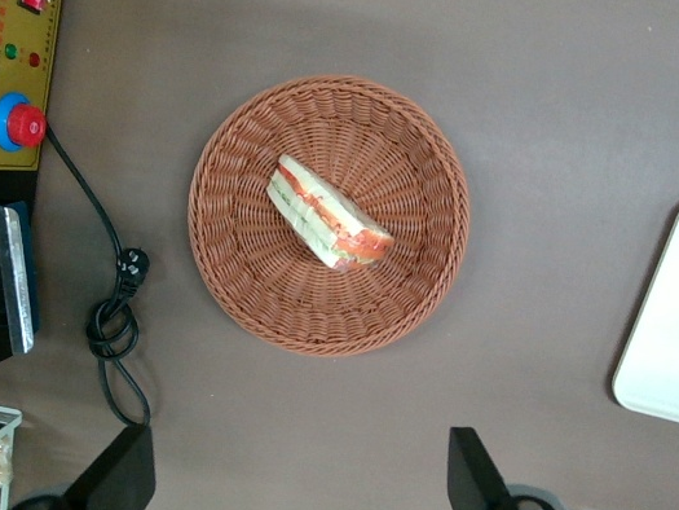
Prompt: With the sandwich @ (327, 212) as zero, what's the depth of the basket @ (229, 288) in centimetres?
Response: 8.1 cm

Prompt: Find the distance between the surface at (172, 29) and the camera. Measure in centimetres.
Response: 55.4 cm

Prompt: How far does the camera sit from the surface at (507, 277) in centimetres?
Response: 58.6 cm

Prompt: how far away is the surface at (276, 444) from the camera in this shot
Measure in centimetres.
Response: 62.6 cm

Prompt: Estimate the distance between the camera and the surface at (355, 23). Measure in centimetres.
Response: 54.8 cm

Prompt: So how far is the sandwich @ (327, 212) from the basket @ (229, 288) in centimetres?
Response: 15.6 cm

